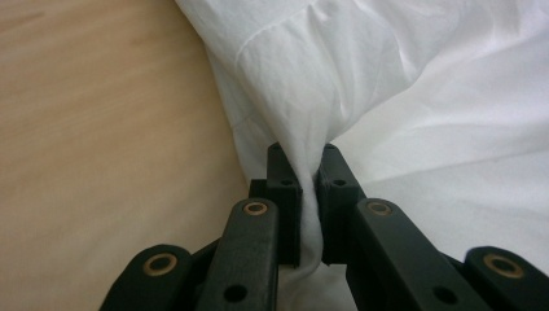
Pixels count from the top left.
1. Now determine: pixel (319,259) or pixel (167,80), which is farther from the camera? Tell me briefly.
Pixel (167,80) is the more distant one.
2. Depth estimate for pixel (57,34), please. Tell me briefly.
Roughly 6.5 inches from the viewpoint.
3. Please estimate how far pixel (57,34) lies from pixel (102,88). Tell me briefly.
My estimate is 2.1 inches.
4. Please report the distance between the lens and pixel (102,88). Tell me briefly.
Around 5.9 inches.
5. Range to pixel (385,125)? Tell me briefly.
5.0 inches.
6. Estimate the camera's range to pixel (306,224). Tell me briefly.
Pixel (306,224) sits about 3.3 inches away.
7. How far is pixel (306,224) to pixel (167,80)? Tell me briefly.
Approximately 4.6 inches.
